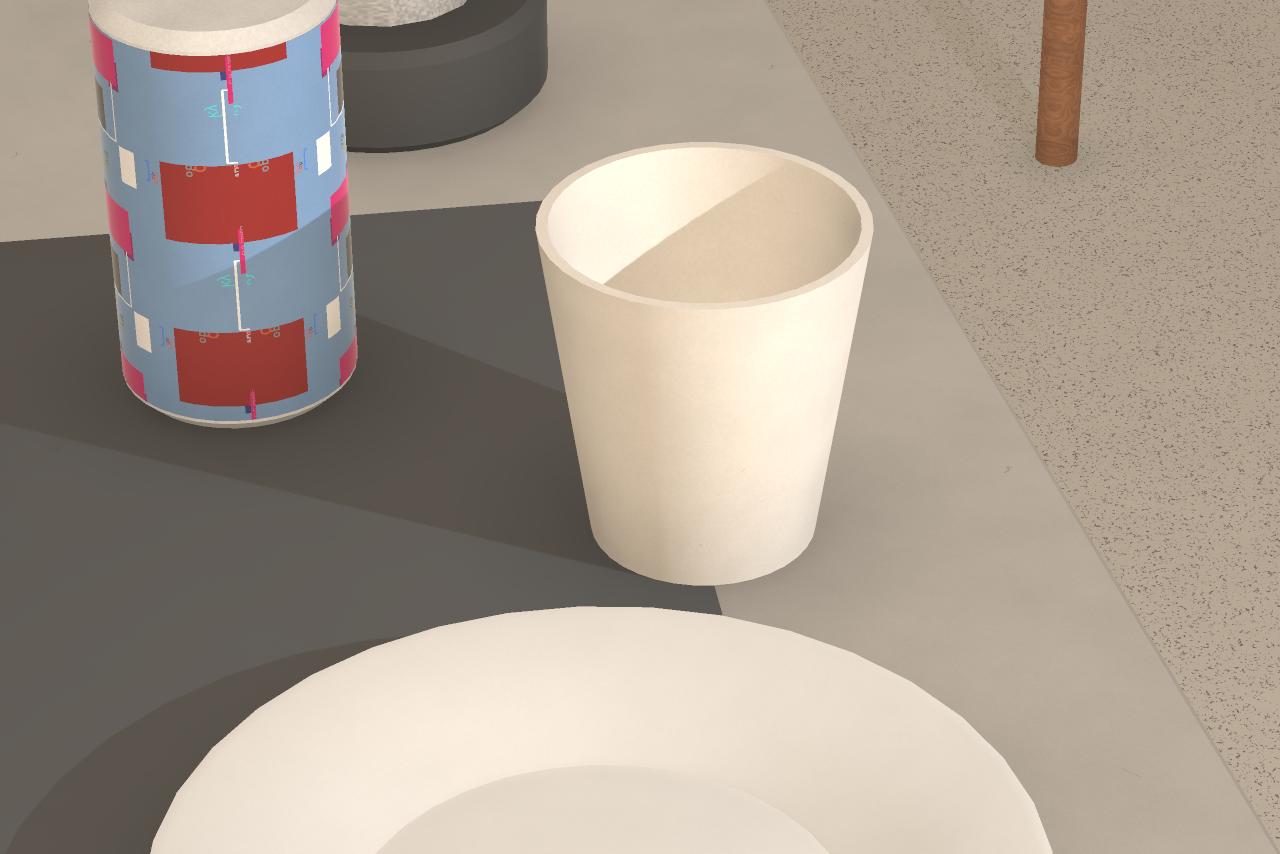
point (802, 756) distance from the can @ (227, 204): 22.4 centimetres
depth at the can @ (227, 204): 98.3 centimetres
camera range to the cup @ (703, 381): 91.6 centimetres
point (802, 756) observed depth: 88.5 centimetres
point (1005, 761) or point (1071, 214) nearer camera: Point (1005, 761)
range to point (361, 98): 114.6 centimetres
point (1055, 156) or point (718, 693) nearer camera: Point (718, 693)
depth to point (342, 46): 114.5 centimetres
